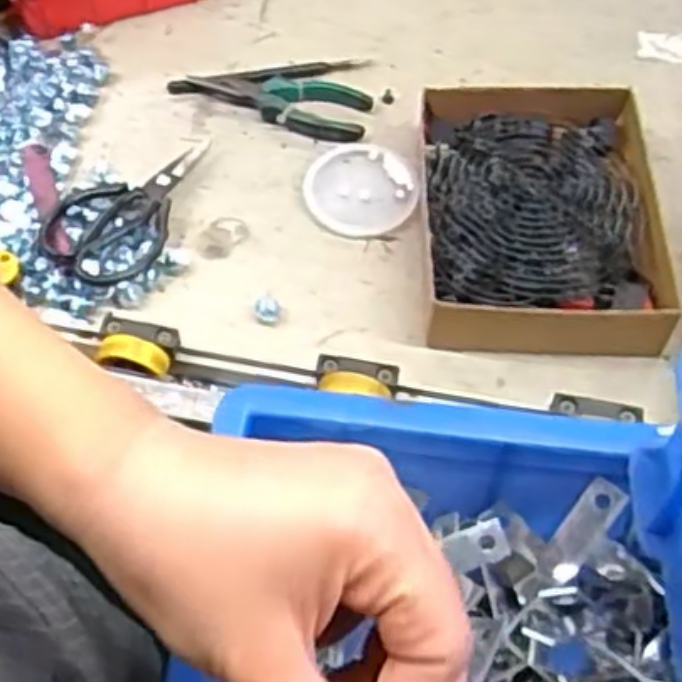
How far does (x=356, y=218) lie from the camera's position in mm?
746

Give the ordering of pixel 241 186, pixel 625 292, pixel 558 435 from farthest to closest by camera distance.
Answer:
pixel 241 186
pixel 625 292
pixel 558 435

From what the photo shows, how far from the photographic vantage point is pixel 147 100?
817 mm

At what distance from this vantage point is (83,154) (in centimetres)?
78.2

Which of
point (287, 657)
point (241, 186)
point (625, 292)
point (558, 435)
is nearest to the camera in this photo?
point (287, 657)

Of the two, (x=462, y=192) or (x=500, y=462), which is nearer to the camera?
(x=500, y=462)

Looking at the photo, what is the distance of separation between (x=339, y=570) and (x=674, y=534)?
0.598 ft

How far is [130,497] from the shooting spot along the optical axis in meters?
0.261

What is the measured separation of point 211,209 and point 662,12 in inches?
17.72

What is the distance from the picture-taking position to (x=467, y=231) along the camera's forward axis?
0.690 metres

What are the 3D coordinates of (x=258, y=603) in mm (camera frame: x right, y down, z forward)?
(-21, 66, 251)

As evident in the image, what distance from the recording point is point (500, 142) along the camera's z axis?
29.32 inches

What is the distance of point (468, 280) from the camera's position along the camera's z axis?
0.676 meters

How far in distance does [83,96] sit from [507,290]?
15.88 inches

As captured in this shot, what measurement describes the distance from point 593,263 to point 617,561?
291 mm

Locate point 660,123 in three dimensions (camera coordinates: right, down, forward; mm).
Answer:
(260, -179, 799)

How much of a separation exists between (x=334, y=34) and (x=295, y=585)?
0.689m

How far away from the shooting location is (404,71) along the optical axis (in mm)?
828

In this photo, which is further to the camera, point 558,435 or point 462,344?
point 462,344

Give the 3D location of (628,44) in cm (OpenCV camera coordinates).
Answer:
(25.2, -26.2, 84.9)

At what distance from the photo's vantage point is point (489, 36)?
2.836 feet

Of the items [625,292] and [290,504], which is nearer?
[290,504]

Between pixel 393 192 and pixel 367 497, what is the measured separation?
52.3cm
